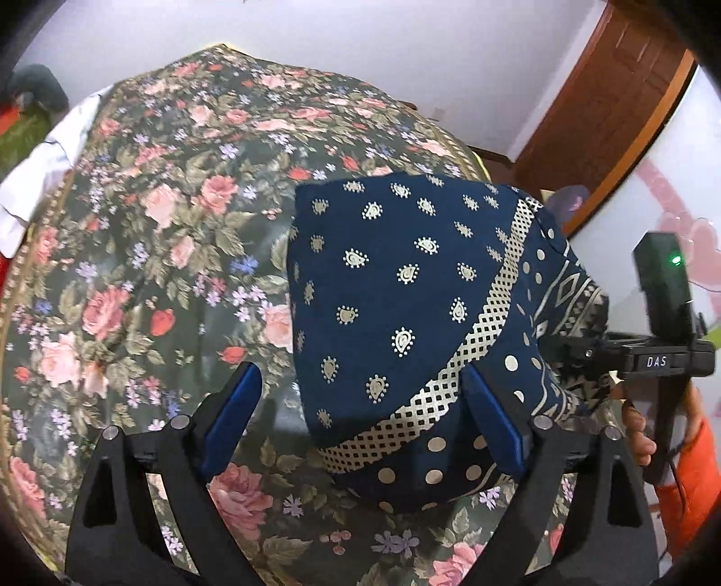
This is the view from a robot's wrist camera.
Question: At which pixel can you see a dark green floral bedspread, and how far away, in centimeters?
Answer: (x=149, y=252), 22.7 cm

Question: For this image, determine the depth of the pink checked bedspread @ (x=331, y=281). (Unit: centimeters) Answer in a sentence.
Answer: There isn't a pink checked bedspread in this view.

